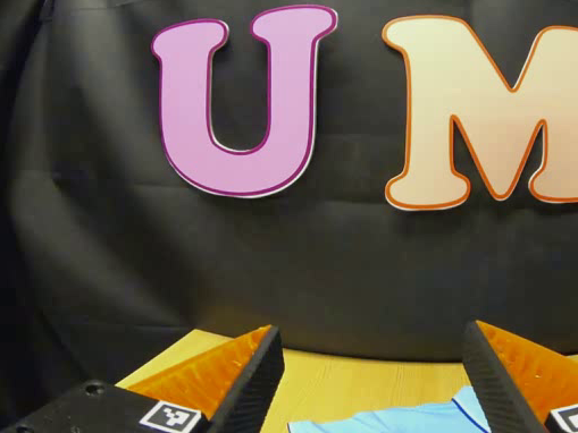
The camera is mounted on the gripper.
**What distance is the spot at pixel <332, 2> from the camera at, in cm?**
Close to 43.7 centimetres.

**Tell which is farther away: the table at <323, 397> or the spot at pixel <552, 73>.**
The table at <323, 397> is the farther one.

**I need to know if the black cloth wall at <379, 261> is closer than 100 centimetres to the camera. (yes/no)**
yes

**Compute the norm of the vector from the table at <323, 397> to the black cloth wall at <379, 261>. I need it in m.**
approx 0.252 metres

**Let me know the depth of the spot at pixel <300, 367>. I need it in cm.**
56.1 centimetres from the camera.

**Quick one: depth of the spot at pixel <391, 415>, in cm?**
About 41.7 centimetres from the camera.

